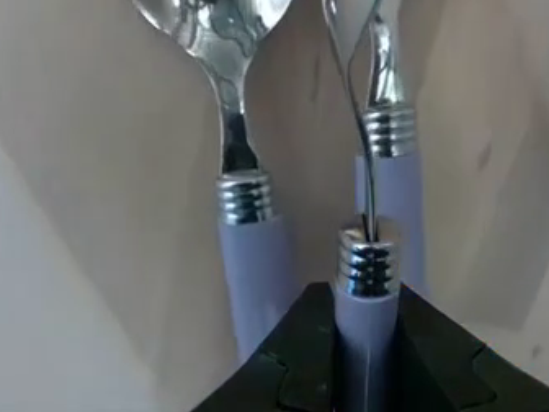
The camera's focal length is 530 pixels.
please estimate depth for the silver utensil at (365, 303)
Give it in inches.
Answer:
The silver utensil at (365, 303) sits about 3.2 in away.
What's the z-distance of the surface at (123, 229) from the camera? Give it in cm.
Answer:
Close to 11.6 cm.
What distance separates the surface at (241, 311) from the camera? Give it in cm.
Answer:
I'd estimate 11.3 cm.
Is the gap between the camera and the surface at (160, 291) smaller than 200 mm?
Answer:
Yes
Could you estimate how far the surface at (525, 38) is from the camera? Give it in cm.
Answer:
11.1 cm, roughly.
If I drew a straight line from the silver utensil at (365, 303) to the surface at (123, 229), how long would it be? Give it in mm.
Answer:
approx 59 mm
